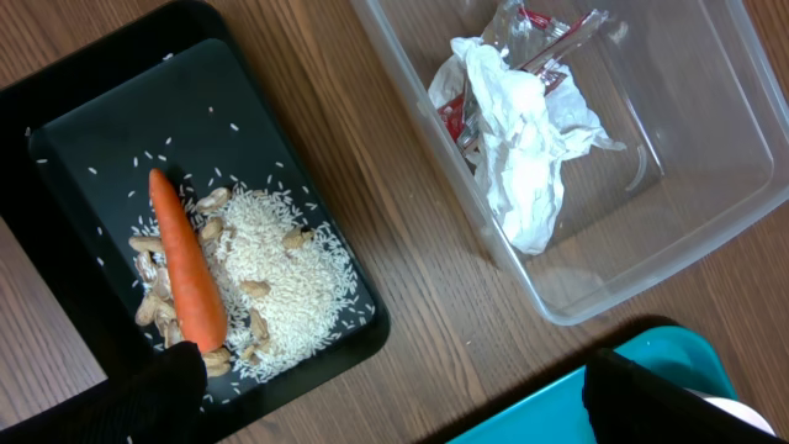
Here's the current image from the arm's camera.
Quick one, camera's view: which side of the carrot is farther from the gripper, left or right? left
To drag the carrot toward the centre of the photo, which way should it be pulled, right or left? right
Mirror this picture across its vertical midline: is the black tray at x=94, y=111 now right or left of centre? right
